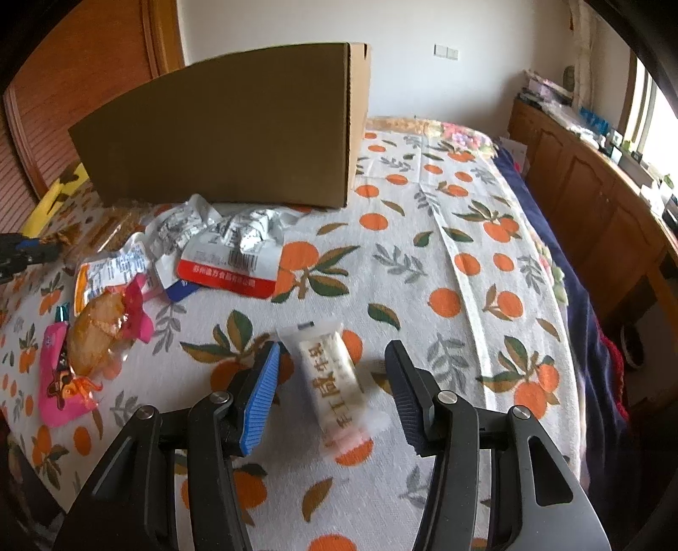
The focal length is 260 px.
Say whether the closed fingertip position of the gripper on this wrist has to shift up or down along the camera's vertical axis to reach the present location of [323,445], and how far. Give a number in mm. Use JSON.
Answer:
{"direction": "down", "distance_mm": 37}

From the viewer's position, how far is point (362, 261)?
16.3cm

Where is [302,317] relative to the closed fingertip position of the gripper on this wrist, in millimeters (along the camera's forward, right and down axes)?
(11, -17, -17)

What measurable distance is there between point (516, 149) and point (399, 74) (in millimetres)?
960

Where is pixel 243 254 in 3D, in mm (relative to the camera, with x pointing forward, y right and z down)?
(146, -52, -16)

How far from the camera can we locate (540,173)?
112.0 centimetres

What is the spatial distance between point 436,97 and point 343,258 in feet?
6.47

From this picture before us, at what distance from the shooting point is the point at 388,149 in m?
0.27

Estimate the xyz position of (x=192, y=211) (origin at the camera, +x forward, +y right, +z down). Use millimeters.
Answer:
(176, -108, -54)

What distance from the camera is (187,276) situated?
0.15 metres

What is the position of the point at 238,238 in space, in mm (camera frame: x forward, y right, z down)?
(150, -57, -25)

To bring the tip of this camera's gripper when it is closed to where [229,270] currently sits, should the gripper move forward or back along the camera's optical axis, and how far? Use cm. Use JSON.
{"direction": "forward", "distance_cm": 1.9}

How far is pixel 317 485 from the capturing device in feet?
0.29

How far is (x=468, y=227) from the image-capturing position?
0.18 m

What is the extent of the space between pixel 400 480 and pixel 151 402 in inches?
5.18

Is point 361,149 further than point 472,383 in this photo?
Yes

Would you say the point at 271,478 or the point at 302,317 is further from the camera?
the point at 302,317

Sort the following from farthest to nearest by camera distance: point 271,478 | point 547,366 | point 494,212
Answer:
point 494,212 > point 547,366 > point 271,478

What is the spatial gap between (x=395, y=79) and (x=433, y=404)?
2006 millimetres

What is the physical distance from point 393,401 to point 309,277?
8.5 cm

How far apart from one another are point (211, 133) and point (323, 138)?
0.269 feet

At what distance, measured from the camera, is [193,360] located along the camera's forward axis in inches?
4.84

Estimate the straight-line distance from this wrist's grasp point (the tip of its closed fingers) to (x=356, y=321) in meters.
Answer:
0.02

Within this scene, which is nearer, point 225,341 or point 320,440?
point 320,440

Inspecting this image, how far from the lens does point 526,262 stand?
0.532 ft

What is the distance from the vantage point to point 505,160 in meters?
0.84

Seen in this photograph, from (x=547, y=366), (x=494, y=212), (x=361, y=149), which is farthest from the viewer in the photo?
(x=361, y=149)
